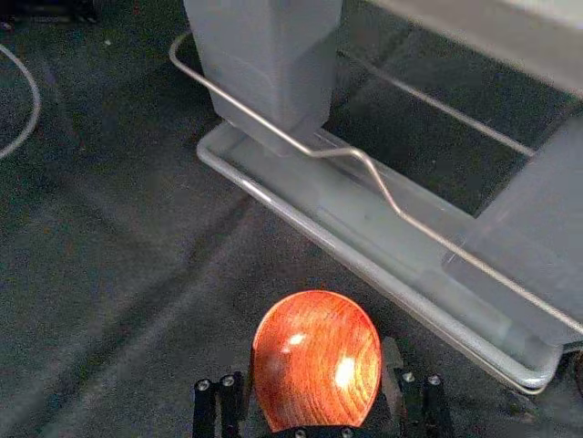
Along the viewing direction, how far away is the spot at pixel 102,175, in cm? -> 24.3 cm
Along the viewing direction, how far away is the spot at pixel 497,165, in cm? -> 24.5 cm
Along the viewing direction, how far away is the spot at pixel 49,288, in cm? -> 21.1 cm
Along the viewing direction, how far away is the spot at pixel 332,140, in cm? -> 23.9 cm
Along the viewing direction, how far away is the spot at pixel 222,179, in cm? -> 23.9 cm
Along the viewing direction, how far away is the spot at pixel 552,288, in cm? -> 12.7 cm
